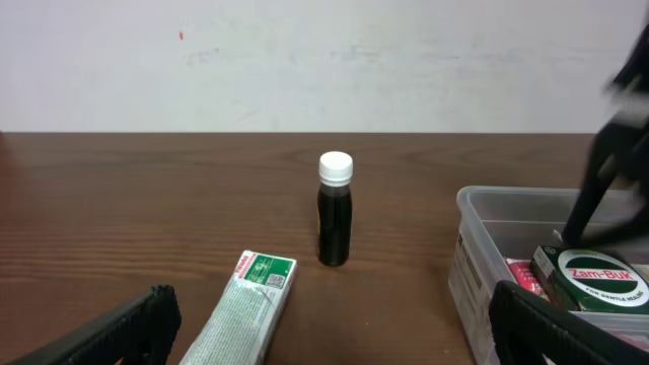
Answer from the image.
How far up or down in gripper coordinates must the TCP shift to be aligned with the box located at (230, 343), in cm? 12.8 down
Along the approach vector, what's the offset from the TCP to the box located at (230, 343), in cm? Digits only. 8.5
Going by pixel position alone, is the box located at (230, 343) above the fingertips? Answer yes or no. no
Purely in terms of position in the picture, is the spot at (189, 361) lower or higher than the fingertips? lower
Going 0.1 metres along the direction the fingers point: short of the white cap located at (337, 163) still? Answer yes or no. yes
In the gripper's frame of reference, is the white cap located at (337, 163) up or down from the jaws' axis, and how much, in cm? 3.8 down
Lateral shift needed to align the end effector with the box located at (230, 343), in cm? 6.8 left
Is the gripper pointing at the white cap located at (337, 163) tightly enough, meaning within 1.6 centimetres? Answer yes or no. no
